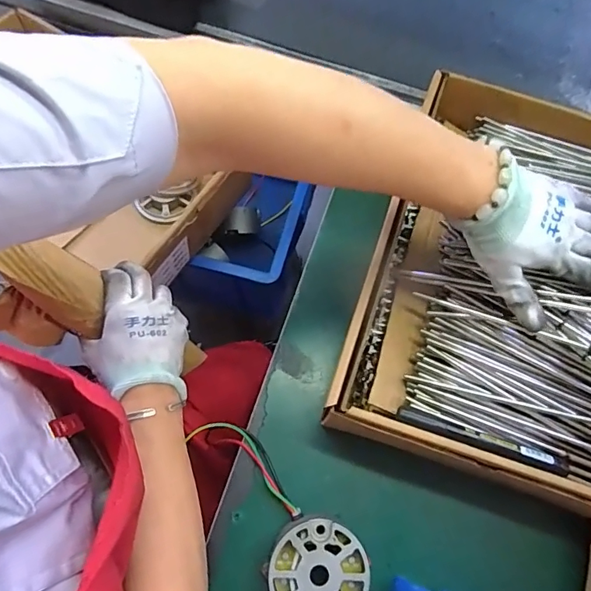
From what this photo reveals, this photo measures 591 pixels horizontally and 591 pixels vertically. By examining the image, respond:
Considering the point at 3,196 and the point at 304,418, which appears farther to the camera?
the point at 304,418

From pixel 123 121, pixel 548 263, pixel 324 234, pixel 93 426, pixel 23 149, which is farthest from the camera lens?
pixel 324 234

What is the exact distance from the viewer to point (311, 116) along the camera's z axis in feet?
0.819

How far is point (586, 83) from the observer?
0.606m

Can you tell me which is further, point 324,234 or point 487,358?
point 324,234

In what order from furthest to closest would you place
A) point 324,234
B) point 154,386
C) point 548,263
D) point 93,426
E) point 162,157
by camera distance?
point 324,234 > point 154,386 > point 548,263 > point 93,426 > point 162,157

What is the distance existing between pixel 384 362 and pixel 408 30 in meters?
0.472

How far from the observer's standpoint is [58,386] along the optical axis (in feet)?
0.985

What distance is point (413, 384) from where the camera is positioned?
38.5 cm

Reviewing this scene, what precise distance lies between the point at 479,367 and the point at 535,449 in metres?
0.077

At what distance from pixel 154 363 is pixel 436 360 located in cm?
25.5

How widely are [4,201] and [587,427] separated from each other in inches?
17.21

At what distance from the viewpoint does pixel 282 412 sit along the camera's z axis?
1.432 feet

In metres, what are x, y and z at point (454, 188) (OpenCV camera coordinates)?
(0.108, -0.072, 0.307)

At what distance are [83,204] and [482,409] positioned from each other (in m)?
0.333

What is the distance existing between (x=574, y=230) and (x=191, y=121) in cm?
30.8

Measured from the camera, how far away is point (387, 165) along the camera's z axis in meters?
0.283

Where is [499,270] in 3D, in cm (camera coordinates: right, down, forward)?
(16.1, -1.9, 35.3)

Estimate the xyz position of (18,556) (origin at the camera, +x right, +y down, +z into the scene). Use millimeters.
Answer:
(-143, 136, 234)

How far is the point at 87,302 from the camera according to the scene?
422 millimetres

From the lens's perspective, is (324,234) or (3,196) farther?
(324,234)

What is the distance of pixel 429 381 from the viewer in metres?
0.384

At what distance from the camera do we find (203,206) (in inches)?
21.03
